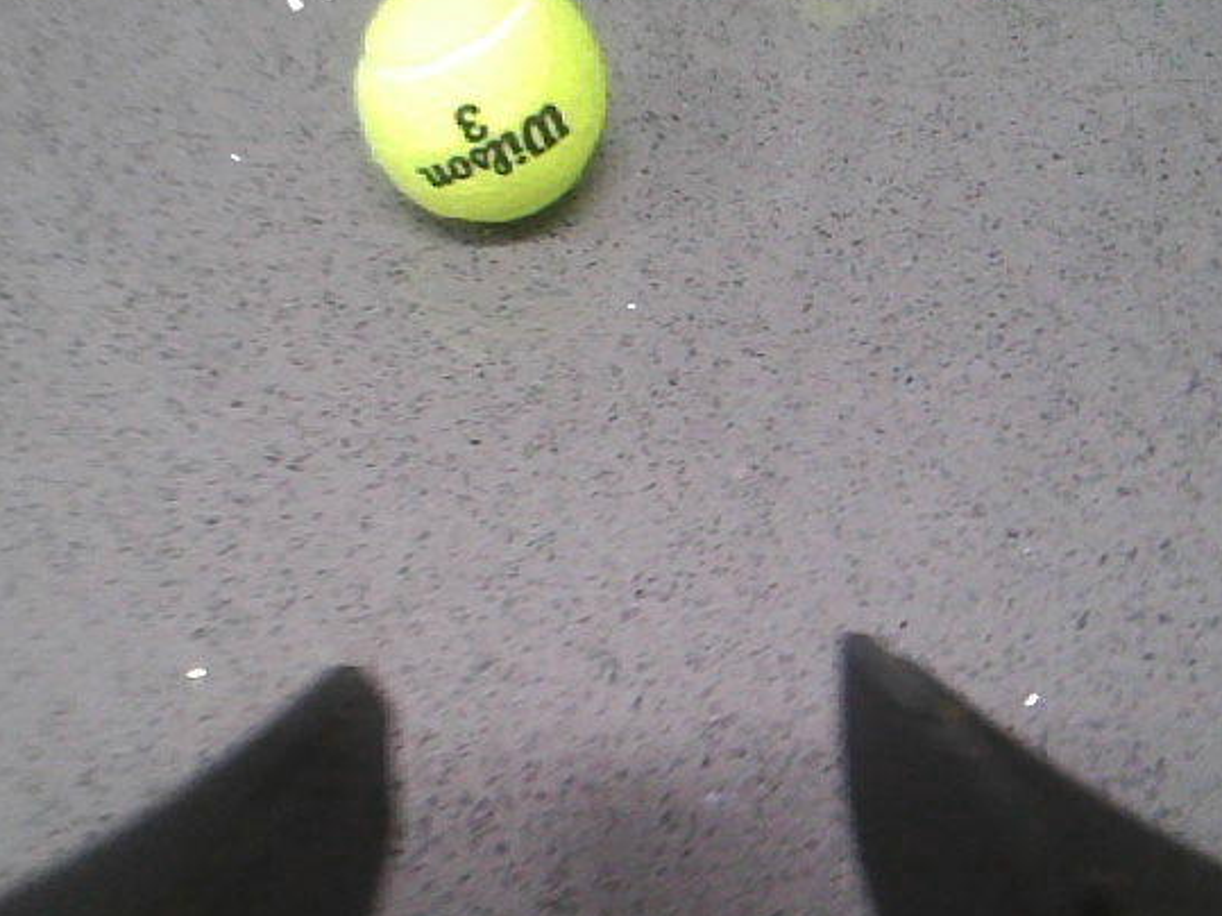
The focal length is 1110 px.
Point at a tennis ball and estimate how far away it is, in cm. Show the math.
Pixel: (479, 75)
Opposite edges: (357, 103), (606, 103)
Span in the image = 606 - 357 = 249 px
Physical span ≈ 6.7 cm
Distance from the camera = focal length * physical span / span in the image = 1110 * 6.7 / 249 = 29.9 cm
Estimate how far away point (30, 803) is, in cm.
24.5
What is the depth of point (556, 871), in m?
0.235
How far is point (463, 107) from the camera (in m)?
0.286
